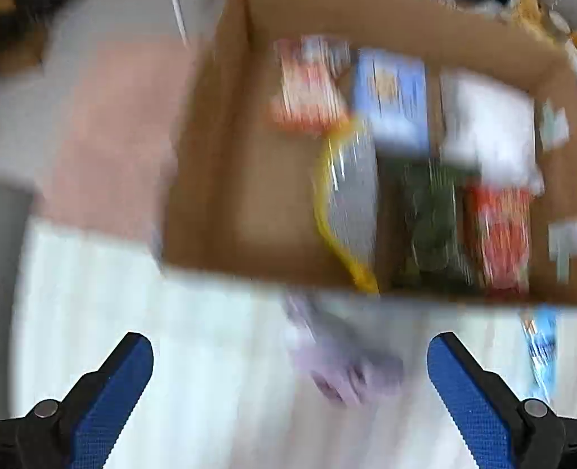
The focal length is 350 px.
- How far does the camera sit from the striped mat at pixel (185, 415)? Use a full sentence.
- The depth of the striped mat at pixel (185, 415) is 0.265 metres.
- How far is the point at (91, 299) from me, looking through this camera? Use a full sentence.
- In camera coordinates, the point at (91, 299) has a depth of 0.280 metres.
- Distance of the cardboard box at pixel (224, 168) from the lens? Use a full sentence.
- The distance from the camera to the cardboard box at pixel (224, 168) is 0.292 metres.
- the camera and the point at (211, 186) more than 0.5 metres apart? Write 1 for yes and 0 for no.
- 0
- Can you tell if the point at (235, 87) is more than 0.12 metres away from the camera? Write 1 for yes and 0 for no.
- 1
